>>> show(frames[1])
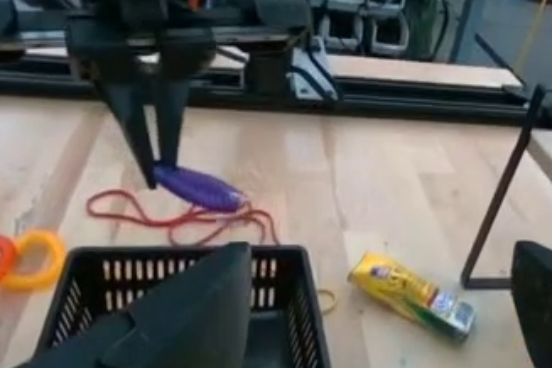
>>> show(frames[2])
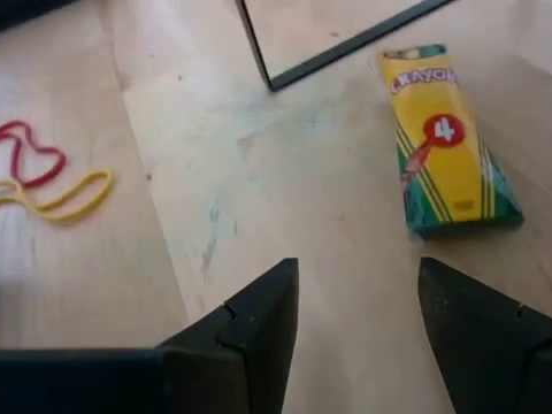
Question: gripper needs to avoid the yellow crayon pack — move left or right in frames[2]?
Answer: left

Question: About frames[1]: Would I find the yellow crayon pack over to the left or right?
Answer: right

